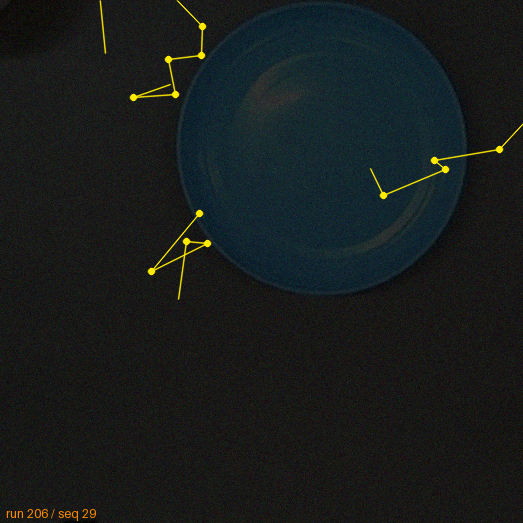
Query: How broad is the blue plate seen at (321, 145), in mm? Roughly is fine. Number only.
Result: 202
